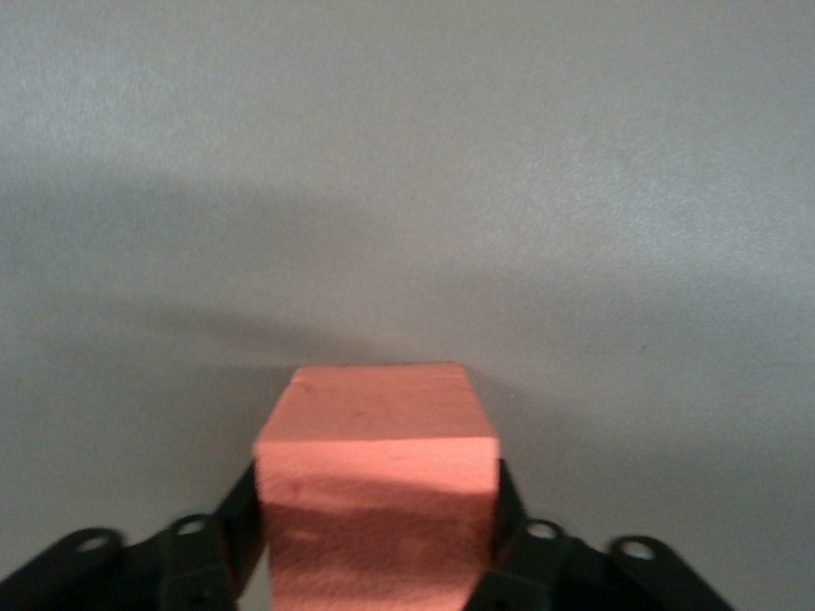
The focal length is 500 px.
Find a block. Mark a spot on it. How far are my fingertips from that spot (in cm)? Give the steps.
Where the fingertips would meet: at (380, 497), depth ≈ 16.4 cm
Block: at (377, 455), depth ≈ 12.0 cm
Ahead = object depth - fingertip depth = 12.0 - 16.4 = -4.4 cm
Right of the fingertips ≈ 0.2 cm
Down from the fingertips ≈ -2.7 cm
Straight-line distance = √(ahead² + right² + down²) = √((-4.4)² + 0.2² + (-2.7)²) = 5.2 cm
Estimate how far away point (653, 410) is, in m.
0.181
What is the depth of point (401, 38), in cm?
15.6
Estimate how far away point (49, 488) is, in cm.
18.1
